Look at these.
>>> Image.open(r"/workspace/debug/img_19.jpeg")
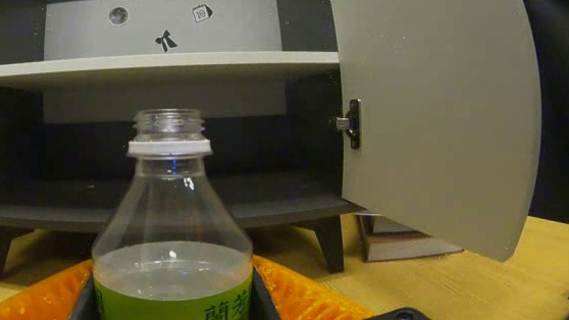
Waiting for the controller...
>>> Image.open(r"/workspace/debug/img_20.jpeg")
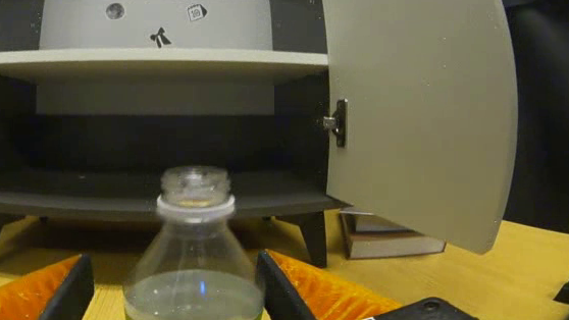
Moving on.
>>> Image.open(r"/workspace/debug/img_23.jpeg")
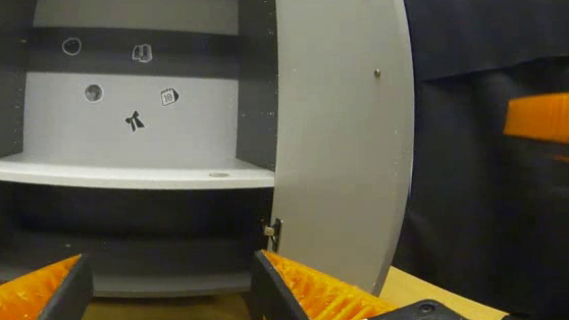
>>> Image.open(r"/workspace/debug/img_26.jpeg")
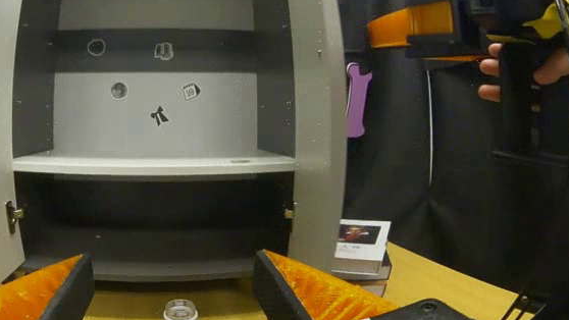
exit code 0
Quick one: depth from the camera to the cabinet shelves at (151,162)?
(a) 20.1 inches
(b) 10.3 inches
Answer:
(a) 20.1 inches
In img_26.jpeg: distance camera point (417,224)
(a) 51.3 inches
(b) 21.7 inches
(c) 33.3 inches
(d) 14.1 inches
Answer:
(a) 51.3 inches
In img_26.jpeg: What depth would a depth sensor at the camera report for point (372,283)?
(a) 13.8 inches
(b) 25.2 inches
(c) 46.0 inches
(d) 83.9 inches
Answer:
(b) 25.2 inches
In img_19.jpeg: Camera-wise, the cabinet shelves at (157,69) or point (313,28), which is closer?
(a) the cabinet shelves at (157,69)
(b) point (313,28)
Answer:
(a) the cabinet shelves at (157,69)
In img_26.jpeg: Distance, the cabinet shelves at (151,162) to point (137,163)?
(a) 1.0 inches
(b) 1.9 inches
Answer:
(a) 1.0 inches
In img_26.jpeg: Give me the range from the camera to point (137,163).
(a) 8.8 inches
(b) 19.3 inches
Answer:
(b) 19.3 inches
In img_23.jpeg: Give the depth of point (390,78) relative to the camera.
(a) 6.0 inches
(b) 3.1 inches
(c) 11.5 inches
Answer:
(c) 11.5 inches
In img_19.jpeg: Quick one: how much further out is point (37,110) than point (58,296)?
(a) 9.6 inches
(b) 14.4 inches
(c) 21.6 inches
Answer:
(b) 14.4 inches
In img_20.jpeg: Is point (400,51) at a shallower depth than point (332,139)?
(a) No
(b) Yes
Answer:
(b) Yes
